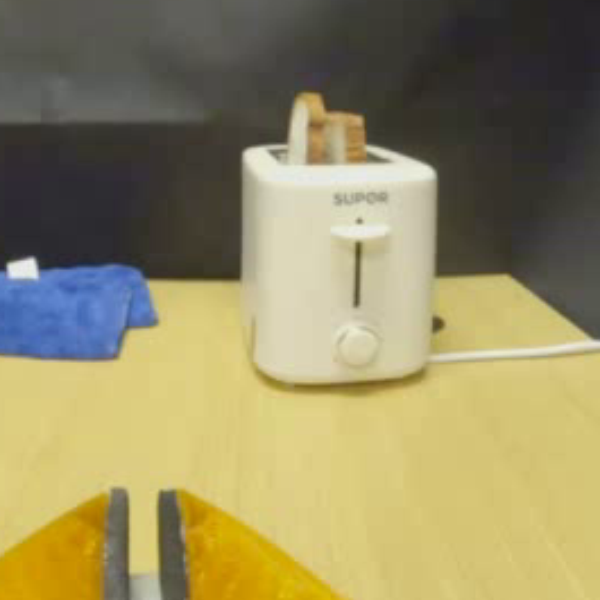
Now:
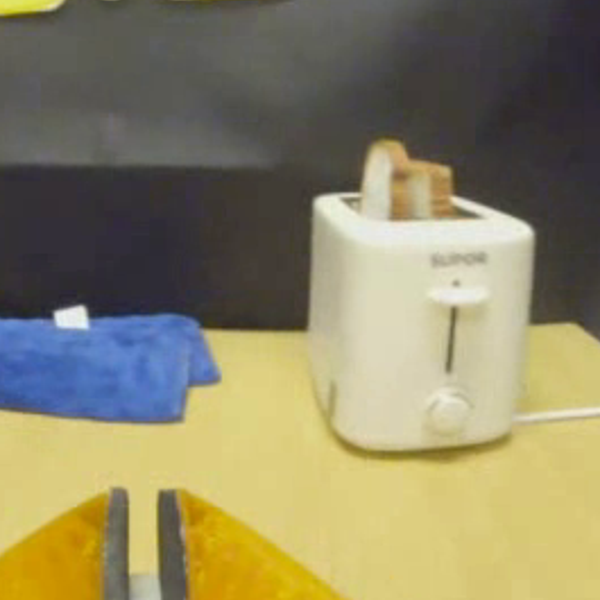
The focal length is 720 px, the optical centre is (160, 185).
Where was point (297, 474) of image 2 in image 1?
[222, 410]
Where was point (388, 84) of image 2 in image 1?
[316, 44]
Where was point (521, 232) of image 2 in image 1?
[424, 173]
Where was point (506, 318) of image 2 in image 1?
[411, 254]
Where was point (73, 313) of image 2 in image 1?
[24, 265]
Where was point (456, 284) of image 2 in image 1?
[359, 221]
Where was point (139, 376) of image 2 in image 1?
[79, 319]
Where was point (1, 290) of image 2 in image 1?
out of view
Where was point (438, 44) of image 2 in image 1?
[361, 5]
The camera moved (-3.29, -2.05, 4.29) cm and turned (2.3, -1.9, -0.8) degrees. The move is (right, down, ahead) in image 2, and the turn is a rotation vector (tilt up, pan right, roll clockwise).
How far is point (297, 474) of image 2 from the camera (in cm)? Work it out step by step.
Match in image 1: (222, 410)
Lens distortion: too large to triangulate
Depth by eye ≈ 40.0 cm
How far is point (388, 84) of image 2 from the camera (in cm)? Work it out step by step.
Match in image 1: (316, 44)
Lens distortion: too large to triangulate
Depth by eye ≈ 60.3 cm
